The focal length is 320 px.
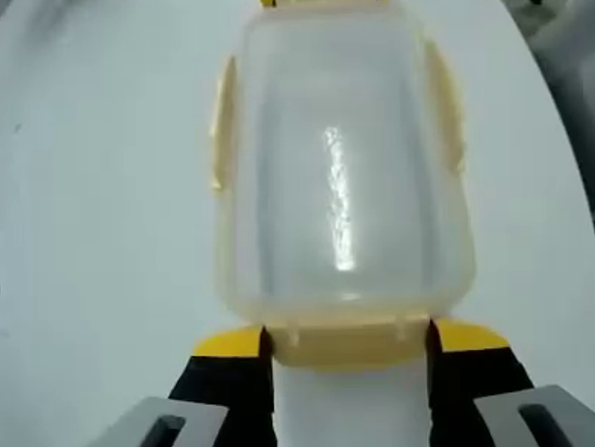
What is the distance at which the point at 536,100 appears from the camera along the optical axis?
0.627ft

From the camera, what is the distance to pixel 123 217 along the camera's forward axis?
230 millimetres

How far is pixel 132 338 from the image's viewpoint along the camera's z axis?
0.208 meters

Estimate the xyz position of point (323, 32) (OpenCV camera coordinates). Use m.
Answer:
(0.017, -0.153, 0.227)

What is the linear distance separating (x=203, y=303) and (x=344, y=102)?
0.168 meters

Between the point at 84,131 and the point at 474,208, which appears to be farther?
the point at 84,131

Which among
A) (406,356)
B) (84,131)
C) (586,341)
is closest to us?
(406,356)

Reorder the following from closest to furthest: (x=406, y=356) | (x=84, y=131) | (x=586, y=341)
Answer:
(x=406, y=356) < (x=586, y=341) < (x=84, y=131)

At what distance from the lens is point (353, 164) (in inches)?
7.89

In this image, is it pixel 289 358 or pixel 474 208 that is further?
pixel 474 208

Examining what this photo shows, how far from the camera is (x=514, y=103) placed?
19.5 cm

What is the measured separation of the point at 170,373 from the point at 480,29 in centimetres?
37.6

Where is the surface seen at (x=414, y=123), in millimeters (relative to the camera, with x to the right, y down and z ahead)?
(79, -67, 200)

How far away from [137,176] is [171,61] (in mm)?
115

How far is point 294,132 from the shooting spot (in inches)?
8.35

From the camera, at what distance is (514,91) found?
196mm

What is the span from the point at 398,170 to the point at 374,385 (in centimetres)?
13.7

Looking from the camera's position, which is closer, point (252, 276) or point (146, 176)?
point (252, 276)

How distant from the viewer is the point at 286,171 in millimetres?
208

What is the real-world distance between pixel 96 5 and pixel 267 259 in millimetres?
460

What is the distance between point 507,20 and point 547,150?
0.143m

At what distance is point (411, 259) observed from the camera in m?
0.185

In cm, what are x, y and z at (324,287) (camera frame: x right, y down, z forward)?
(1.5, 3.7, 18.6)
